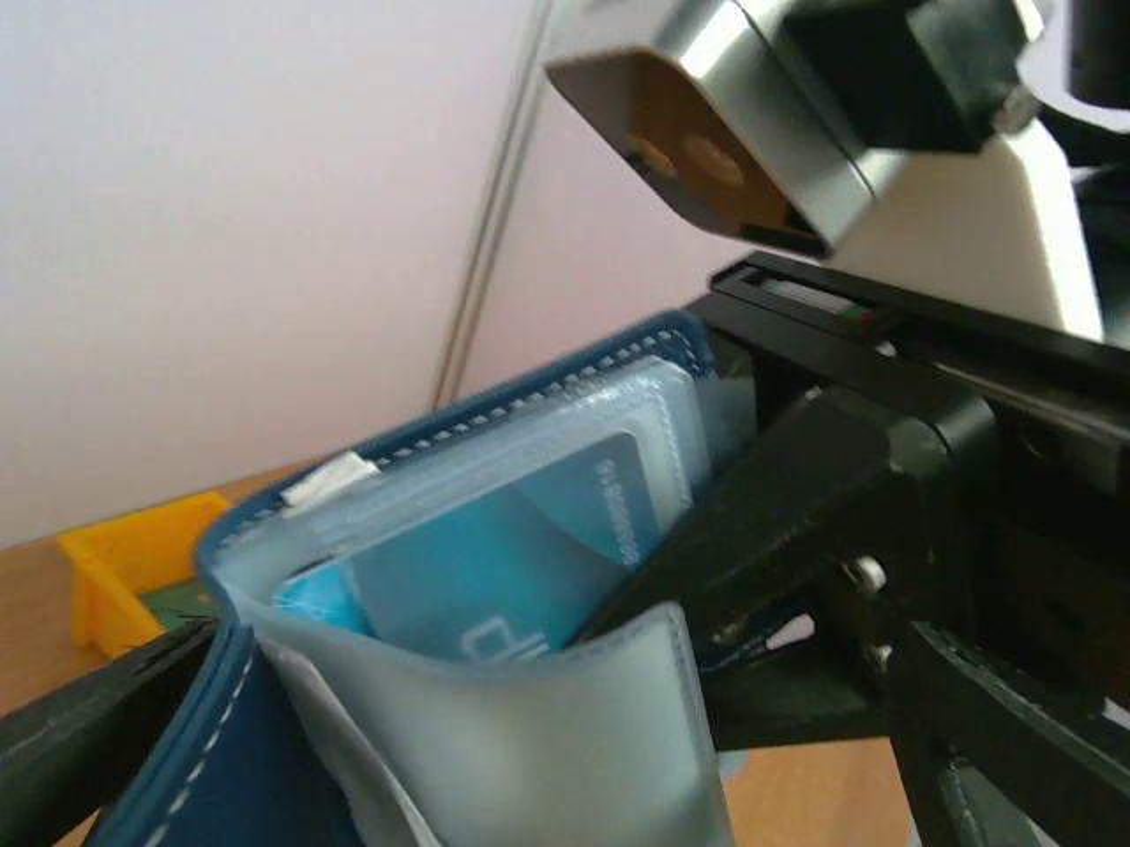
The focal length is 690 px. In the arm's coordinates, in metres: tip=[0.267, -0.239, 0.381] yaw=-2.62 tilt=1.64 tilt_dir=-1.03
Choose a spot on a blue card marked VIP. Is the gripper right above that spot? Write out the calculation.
Blue card marked VIP: pixel (491, 581)
Spot straight below the gripper: (564, 662)
Gap right in the image: about -0.012 m
Gap up in the image: about 0.005 m
Image right, in the arm's axes = (cos(yaw), sin(yaw)) = (cos(-2.62), sin(-2.62)) = (-0.867, -0.498)
Image up, in the arm's axes = (-sin(yaw), cos(yaw)) = (0.498, -0.867)
Move = gap right * image right + gap up * image up = -0.012 * (-0.867, -0.498) + 0.005 * (0.498, -0.867) = (0.013, 0.002) m
Target = tip + move = (0.267, -0.239) + (0.013, 0.002) = (0.280, -0.237) m
Length of the move = sqrt(0.013^2 + 0.002^2) = 0.013 m
Lined up (within 0.02 m)? 0.013 < 0.02, so yes
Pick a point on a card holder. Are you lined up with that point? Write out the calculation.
Card holder: pixel (233, 775)
Spot straight below the gripper: (564, 662)
Gap right in the image: about -0.035 m
Gap up in the image: about -0.023 m
Image right, in the arm's axes = (cos(yaw), sin(yaw)) = (cos(-2.62), sin(-2.62)) = (-0.867, -0.498)
Image up, in the arm's axes = (-sin(yaw), cos(yaw)) = (0.498, -0.867)
Move = gap right * image right + gap up * image up = -0.035 * (-0.867, -0.498) + (-0.023) * (0.498, -0.867) = (0.019, 0.037) m
Target = tip + move = (0.267, -0.239) + (0.019, 0.037) = (0.286, -0.202) m
Length of the move = sqrt(0.019^2 + 0.037^2) = 0.042 m
Lined up (within 0.02 m)? 0.042 >= 0.02, so no
